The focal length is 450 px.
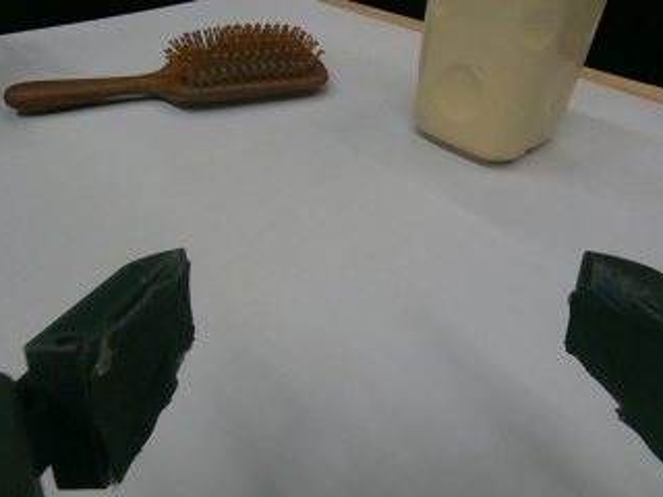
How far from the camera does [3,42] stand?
451 mm

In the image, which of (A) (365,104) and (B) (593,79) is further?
(B) (593,79)

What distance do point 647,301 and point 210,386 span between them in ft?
0.470

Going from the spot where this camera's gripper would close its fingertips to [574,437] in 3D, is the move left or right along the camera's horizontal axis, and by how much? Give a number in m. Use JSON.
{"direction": "right", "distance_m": 0.075}

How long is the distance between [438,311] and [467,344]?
0.020 metres

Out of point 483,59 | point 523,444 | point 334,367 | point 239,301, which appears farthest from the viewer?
point 483,59

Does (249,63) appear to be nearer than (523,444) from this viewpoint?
No

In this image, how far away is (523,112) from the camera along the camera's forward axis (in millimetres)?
260

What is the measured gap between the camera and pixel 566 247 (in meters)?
0.230

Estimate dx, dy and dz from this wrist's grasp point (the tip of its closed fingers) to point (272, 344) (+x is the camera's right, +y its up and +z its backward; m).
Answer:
(-0.033, -0.033, -0.071)

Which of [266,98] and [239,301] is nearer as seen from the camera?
[239,301]

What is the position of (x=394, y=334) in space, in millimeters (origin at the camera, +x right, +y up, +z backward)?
(26, -36, -188)

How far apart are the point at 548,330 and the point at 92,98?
0.342 m

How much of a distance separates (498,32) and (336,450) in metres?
0.220

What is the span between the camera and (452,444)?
0.503ft

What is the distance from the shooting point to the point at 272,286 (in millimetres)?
207

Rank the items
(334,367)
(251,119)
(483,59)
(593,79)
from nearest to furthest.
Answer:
(334,367)
(483,59)
(251,119)
(593,79)

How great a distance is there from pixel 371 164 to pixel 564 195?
0.116 meters

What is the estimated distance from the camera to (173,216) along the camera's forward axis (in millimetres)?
245

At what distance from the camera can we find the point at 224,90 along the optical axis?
0.335 meters

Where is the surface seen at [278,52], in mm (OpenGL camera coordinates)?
(-41, 152, -349)

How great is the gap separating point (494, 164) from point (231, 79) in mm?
202

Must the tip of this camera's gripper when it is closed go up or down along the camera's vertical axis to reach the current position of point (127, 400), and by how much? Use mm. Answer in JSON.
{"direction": "down", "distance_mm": 18}

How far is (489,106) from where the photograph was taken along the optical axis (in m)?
0.261

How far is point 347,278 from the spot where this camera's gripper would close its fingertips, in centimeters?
10.0

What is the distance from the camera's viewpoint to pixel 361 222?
0.796 ft

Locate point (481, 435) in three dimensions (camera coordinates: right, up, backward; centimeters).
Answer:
(5.2, -6.5, -15.6)
